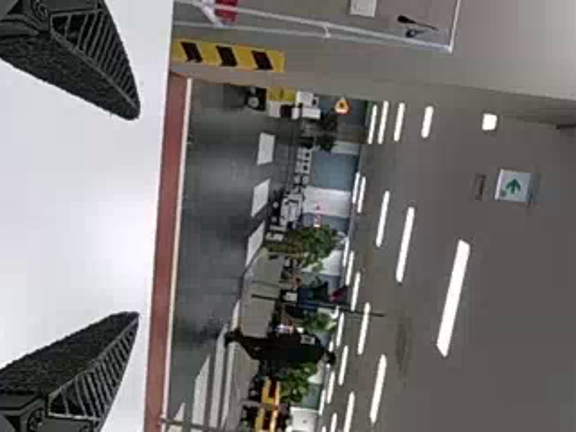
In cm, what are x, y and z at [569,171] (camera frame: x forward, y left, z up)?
(251.4, -185.4, 29.1)

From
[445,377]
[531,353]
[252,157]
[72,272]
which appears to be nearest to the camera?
[72,272]

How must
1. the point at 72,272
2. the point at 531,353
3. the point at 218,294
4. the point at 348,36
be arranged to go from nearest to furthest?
the point at 72,272
the point at 348,36
the point at 531,353
the point at 218,294

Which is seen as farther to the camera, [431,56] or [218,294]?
[218,294]

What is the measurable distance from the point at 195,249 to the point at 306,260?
5.524m

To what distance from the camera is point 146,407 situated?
3.191 m

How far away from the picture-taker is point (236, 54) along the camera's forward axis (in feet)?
6.662

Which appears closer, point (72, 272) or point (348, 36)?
point (72, 272)

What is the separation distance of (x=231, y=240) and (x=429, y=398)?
321.1 centimetres

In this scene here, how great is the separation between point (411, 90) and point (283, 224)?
25.253 ft

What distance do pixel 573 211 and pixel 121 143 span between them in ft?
9.225

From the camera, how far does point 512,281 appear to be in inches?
119.90

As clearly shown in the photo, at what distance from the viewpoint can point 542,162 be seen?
2850 mm

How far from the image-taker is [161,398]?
3.445m

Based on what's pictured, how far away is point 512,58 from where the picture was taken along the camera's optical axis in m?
1.895

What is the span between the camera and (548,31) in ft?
6.123

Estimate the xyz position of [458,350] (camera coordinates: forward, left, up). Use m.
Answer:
(3.881, -1.711, -1.349)

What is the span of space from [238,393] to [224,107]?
19.242 ft

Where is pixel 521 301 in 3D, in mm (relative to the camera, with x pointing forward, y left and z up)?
(2893, -1756, -644)

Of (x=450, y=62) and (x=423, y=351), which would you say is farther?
(x=423, y=351)

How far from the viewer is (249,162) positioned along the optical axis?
6102 mm

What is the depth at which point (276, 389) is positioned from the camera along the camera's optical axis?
9.142 meters

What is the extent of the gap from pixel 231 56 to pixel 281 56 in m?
0.268
